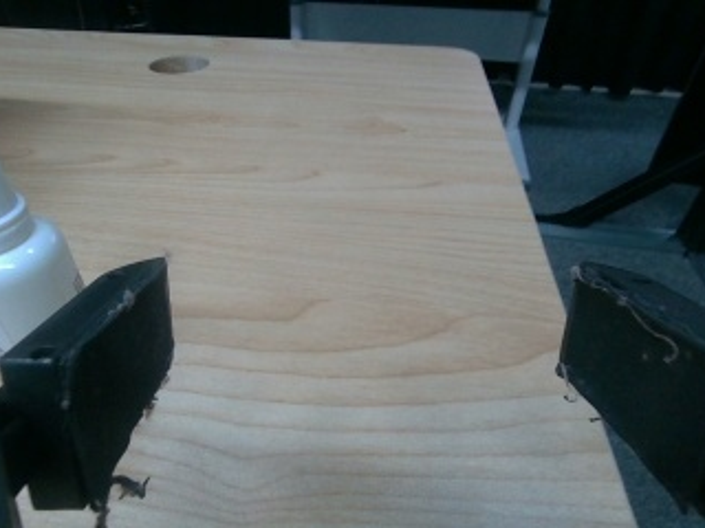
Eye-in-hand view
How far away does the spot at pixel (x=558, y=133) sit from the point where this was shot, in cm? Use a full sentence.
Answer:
The spot at pixel (x=558, y=133) appears at a camera distance of 163cm.
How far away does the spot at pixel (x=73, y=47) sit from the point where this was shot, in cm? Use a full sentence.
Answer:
The spot at pixel (x=73, y=47) appears at a camera distance of 39cm.
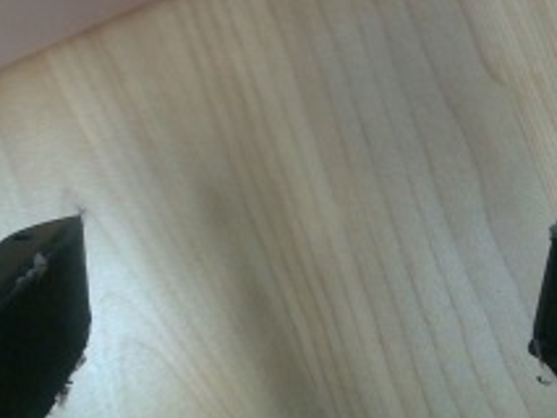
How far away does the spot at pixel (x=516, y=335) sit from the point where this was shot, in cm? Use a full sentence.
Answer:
The spot at pixel (x=516, y=335) appears at a camera distance of 17cm.
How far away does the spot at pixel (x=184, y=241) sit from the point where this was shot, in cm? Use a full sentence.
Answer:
The spot at pixel (x=184, y=241) appears at a camera distance of 16cm.
